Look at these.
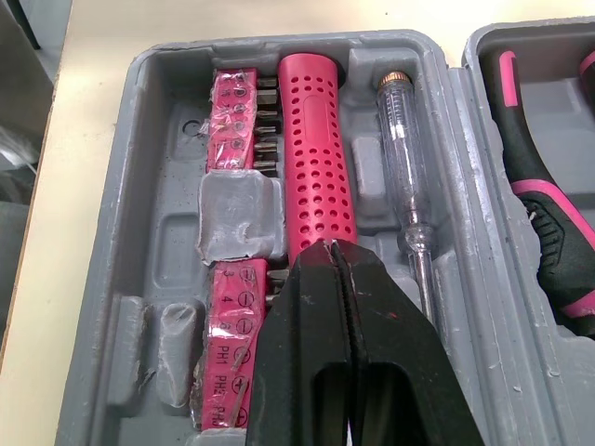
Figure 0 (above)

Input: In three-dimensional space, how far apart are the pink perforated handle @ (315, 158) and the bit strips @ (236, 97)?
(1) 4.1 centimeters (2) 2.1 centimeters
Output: (1) 4.1 centimeters
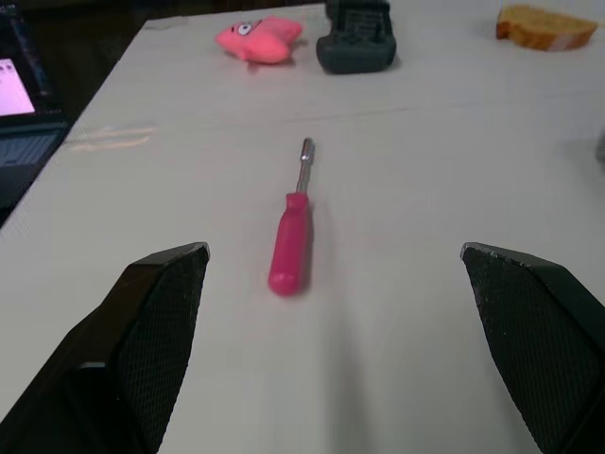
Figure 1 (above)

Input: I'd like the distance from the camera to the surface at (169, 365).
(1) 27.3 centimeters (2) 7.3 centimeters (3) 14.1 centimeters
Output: (2) 7.3 centimeters
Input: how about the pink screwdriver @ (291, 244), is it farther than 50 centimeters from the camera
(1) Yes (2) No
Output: (2) No
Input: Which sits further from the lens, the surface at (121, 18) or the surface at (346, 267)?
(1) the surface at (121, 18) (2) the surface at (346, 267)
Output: (1) the surface at (121, 18)
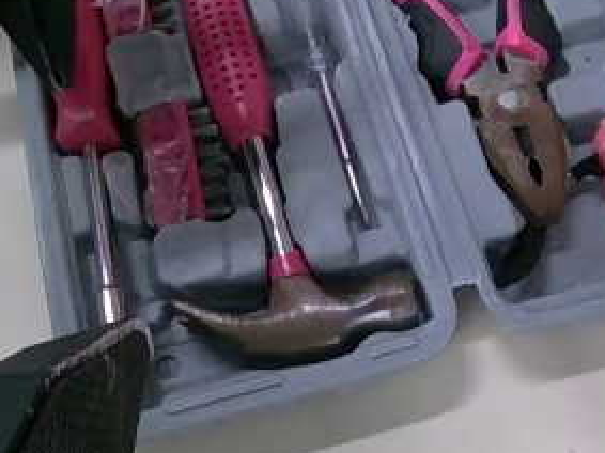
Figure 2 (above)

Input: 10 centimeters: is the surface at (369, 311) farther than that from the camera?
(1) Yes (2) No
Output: (1) Yes
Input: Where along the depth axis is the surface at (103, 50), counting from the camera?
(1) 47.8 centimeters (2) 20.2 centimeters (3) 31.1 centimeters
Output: (3) 31.1 centimeters
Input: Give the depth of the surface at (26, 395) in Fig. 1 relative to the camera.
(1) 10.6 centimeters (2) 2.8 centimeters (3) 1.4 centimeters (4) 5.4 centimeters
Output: (4) 5.4 centimeters
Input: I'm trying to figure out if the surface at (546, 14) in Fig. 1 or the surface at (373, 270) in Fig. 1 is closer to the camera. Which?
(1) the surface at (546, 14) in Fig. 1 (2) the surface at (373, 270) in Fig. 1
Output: (2) the surface at (373, 270) in Fig. 1
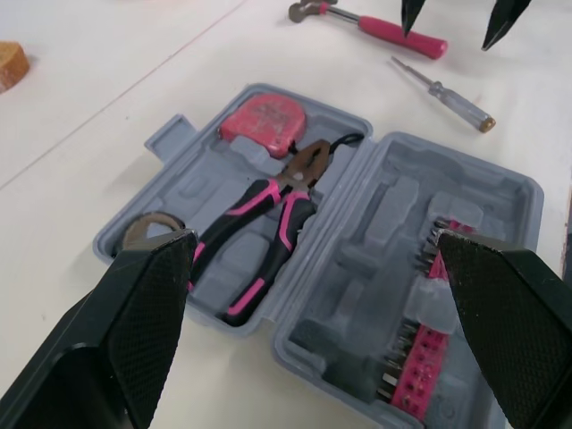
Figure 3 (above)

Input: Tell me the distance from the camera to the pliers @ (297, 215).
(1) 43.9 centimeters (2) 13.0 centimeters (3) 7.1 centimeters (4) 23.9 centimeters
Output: (4) 23.9 centimeters
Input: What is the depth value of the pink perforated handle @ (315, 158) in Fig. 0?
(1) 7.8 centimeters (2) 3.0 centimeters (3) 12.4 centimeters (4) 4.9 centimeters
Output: (3) 12.4 centimeters
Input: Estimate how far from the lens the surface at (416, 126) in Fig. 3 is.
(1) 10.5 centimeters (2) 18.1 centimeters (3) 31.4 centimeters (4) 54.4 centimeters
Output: (3) 31.4 centimeters
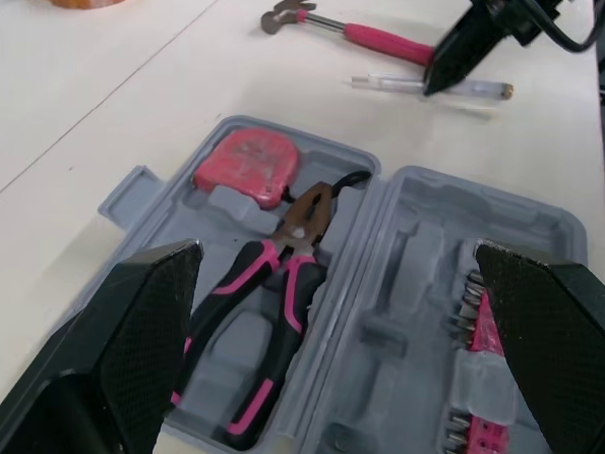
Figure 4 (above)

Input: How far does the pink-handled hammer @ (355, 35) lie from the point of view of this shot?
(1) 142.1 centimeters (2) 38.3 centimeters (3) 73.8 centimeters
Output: (2) 38.3 centimeters
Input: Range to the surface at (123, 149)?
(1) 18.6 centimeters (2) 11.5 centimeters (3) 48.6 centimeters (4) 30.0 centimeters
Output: (4) 30.0 centimeters
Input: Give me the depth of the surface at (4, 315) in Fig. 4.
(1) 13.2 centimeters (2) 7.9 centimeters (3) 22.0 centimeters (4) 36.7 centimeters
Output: (3) 22.0 centimeters
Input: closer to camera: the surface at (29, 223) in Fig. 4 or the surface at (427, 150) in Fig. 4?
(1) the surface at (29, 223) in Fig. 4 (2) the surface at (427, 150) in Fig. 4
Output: (1) the surface at (29, 223) in Fig. 4
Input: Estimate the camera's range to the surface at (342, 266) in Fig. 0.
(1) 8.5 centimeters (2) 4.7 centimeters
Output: (1) 8.5 centimeters
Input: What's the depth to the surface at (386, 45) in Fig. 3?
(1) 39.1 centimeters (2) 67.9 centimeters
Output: (1) 39.1 centimeters
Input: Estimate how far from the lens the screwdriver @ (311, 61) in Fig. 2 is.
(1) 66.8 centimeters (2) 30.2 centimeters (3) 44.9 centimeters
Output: (2) 30.2 centimeters
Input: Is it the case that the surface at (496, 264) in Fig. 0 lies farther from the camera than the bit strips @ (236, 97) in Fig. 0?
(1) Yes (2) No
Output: (2) No
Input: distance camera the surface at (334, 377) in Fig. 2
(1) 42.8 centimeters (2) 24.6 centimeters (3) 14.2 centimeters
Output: (2) 24.6 centimeters
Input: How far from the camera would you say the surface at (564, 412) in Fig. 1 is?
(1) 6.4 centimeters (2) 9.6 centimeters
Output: (1) 6.4 centimeters
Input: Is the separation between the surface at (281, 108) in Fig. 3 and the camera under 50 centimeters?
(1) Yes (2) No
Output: (1) Yes
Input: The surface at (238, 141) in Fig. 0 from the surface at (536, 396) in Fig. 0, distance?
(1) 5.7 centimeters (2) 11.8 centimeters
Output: (2) 11.8 centimeters
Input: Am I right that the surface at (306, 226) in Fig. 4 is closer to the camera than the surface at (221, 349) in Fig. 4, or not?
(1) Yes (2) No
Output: (2) No
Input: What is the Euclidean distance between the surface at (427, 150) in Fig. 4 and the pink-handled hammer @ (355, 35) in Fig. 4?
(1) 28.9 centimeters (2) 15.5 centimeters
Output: (2) 15.5 centimeters
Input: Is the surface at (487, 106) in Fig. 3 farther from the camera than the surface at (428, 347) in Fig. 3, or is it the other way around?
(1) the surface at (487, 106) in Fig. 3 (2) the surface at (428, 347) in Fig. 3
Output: (1) the surface at (487, 106) in Fig. 3
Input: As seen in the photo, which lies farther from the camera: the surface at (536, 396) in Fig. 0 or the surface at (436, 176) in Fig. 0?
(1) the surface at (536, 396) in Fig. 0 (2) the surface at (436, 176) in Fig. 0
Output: (2) the surface at (436, 176) in Fig. 0
